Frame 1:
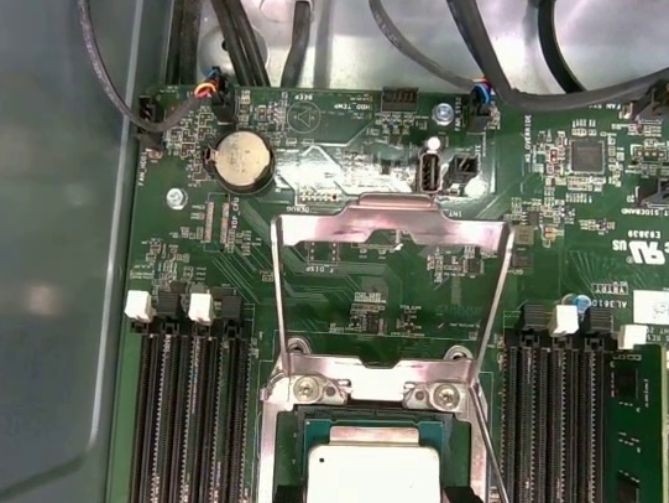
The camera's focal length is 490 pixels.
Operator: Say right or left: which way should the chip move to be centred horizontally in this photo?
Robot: left
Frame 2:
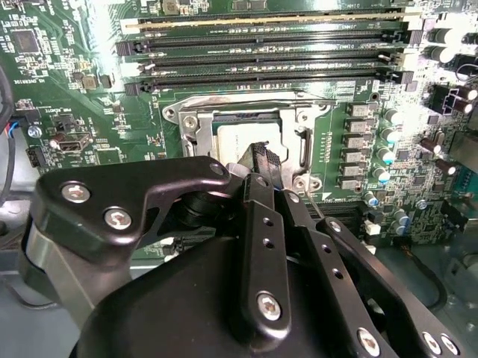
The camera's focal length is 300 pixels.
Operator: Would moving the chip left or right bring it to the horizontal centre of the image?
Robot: right
